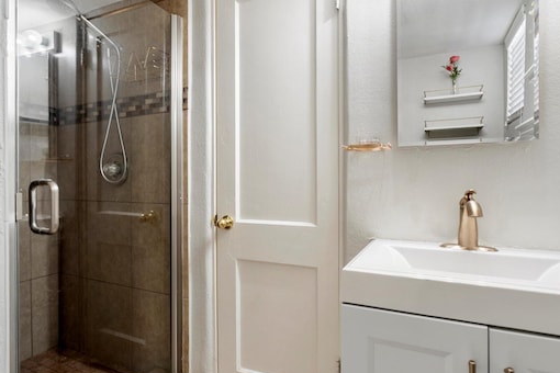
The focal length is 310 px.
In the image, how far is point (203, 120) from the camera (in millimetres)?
1515

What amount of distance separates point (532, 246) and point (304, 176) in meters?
0.84

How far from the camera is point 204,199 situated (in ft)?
5.02

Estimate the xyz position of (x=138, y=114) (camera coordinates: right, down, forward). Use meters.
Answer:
(-0.63, -0.32, 1.43)

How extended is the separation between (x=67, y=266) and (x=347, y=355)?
103 centimetres

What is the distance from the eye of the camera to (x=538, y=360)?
576mm

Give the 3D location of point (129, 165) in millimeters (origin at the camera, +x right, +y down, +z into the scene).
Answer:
(-654, -95, 1407)

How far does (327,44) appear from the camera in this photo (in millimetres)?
1255

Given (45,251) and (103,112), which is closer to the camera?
(45,251)

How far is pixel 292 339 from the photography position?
135cm

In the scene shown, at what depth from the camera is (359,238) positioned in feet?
3.88

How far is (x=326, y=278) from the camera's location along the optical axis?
1279mm

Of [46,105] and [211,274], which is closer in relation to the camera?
[46,105]

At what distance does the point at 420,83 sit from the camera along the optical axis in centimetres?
108

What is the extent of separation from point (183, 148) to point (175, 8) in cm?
70

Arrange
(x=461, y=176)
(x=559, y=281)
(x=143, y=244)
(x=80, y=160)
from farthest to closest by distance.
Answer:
(x=143, y=244), (x=80, y=160), (x=461, y=176), (x=559, y=281)

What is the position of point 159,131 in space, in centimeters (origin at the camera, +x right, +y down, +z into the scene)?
(-56, -26, 150)

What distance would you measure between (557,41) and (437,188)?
579 millimetres

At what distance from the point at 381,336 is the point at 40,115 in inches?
49.2

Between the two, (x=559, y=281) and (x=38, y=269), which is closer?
(x=559, y=281)

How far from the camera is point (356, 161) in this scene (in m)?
1.19

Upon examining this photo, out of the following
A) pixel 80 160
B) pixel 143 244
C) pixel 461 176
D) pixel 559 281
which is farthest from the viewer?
pixel 143 244

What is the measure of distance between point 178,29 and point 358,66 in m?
0.92
